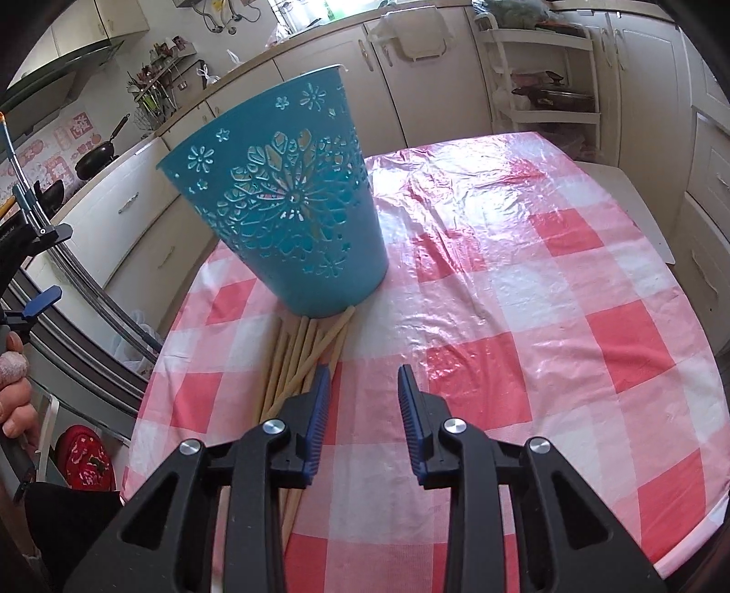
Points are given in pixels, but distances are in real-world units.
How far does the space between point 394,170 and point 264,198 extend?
0.850 ft

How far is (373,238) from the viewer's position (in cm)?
19.6

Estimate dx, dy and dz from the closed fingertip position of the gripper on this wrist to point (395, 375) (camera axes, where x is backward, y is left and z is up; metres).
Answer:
(-0.036, -0.017, -0.005)

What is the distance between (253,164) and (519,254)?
189mm

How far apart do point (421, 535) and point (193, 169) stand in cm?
21.2

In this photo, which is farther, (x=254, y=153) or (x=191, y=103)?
(x=191, y=103)

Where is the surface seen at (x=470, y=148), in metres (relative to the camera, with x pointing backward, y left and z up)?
(-0.322, -0.145, 0.215)

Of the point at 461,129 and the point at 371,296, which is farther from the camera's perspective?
the point at 461,129

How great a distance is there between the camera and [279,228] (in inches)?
5.83

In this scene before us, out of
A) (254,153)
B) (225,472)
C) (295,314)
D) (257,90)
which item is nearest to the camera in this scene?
(225,472)

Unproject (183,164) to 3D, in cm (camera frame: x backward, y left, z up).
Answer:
(-10.8, 9.2, 7.2)

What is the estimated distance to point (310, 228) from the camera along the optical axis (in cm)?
15.5

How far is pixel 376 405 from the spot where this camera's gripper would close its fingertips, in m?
0.034

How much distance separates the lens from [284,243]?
0.156 m

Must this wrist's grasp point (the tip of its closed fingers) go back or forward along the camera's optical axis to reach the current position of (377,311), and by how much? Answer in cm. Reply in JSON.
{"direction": "forward", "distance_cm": 7.3}

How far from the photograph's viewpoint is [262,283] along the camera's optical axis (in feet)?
0.896

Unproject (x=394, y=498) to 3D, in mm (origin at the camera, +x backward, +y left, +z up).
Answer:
(-117, -15, -97)

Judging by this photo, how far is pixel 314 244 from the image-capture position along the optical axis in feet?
0.535

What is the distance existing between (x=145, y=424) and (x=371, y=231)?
280 mm

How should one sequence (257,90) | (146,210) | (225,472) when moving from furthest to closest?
(146,210) > (257,90) > (225,472)

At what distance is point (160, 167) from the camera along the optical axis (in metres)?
0.112

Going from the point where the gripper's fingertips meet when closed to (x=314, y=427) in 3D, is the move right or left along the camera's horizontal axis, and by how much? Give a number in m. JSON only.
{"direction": "left", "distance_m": 0.017}

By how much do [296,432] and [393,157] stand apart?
0.389 m

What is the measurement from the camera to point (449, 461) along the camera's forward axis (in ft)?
0.223

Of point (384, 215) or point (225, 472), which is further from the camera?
point (384, 215)

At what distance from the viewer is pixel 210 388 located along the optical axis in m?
0.204

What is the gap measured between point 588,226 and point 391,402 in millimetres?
219
